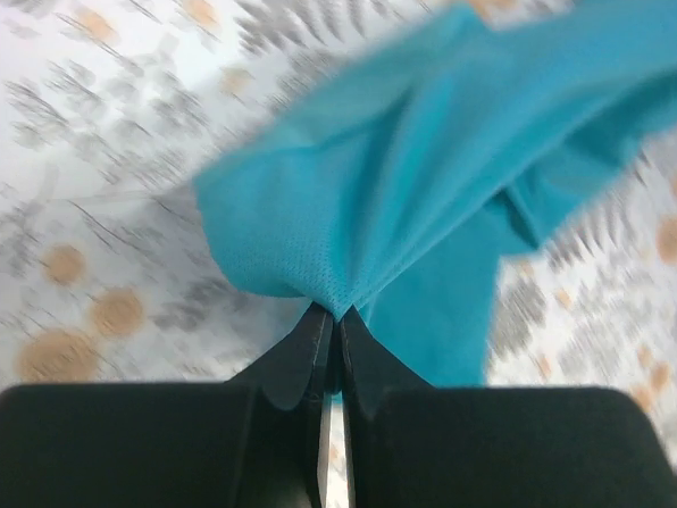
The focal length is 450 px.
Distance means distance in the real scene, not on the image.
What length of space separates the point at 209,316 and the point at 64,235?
93 millimetres

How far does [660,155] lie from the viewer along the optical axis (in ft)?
1.41

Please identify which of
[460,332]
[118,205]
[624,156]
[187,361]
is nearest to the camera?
[118,205]

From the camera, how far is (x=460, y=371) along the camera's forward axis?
0.34m

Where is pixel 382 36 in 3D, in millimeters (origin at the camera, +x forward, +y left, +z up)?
(307, -30, 150)

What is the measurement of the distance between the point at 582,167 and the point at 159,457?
1.327 feet

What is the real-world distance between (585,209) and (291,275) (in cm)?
34.3

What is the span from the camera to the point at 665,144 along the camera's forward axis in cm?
43.0

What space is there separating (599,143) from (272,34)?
272 millimetres

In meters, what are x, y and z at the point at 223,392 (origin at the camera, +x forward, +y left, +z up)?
(0.033, 0.009, -0.010)

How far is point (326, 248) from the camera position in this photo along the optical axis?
0.508 feet

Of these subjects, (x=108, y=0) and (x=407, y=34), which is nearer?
(x=108, y=0)

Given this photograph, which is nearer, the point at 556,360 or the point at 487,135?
the point at 487,135

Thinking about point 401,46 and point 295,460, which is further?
point 401,46

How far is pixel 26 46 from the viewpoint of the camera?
23.1 centimetres

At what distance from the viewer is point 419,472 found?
2.9 centimetres

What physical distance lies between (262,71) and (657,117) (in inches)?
12.66

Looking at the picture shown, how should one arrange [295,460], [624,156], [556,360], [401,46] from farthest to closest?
[556,360]
[624,156]
[401,46]
[295,460]

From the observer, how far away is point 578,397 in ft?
0.11

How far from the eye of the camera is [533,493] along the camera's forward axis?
0.094 feet

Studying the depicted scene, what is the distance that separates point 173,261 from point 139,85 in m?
0.10

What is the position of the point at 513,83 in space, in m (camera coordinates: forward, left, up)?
(0.241, -0.096, 0.093)

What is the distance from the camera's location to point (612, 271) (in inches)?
16.40
